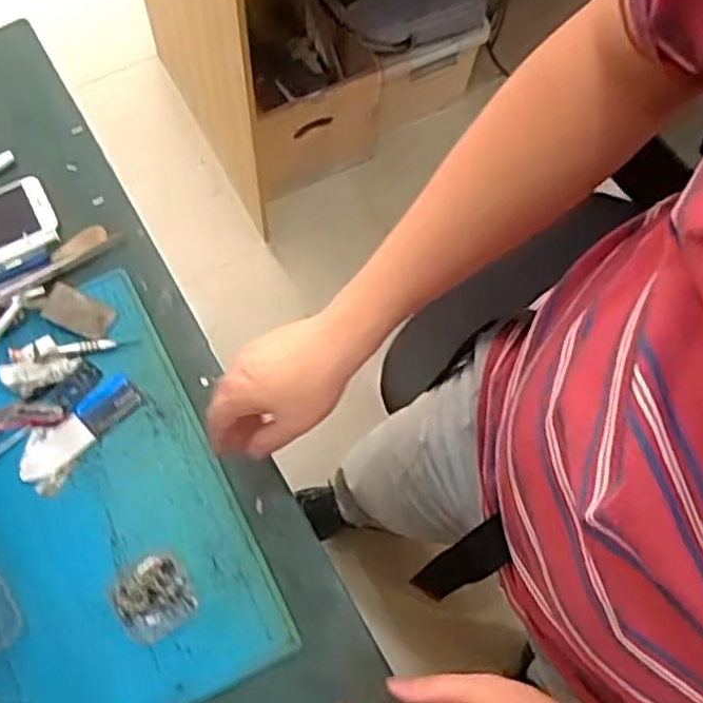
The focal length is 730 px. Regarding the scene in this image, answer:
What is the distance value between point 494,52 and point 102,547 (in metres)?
1.506

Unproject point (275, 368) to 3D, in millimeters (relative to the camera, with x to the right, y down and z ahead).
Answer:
(-53, 13, 487)

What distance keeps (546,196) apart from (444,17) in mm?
1155

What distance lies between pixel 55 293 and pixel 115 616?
28.9 cm

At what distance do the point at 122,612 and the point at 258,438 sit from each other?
17.7 cm

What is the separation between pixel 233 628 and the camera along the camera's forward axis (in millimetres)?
545

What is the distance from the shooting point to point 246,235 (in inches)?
61.73

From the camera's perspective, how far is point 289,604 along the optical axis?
0.557 metres

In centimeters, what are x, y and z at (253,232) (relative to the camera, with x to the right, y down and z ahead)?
(-21.7, -24.6, 158.1)

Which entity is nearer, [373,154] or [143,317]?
[143,317]

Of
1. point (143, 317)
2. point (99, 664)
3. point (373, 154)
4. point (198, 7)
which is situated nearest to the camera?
point (99, 664)

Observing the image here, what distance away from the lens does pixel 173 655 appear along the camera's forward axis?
539 millimetres

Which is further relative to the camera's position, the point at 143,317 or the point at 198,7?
the point at 198,7

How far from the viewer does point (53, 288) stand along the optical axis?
2.105ft

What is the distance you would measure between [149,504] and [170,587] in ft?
0.241

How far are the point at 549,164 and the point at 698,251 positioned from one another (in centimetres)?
15.9

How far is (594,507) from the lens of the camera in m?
0.329

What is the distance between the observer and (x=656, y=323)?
33.4 cm

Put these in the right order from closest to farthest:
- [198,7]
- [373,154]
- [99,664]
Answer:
[99,664], [198,7], [373,154]

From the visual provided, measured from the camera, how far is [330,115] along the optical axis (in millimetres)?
1477

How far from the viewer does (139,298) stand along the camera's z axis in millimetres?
663

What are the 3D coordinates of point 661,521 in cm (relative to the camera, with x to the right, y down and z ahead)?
(12.8, 7.2, 31.1)
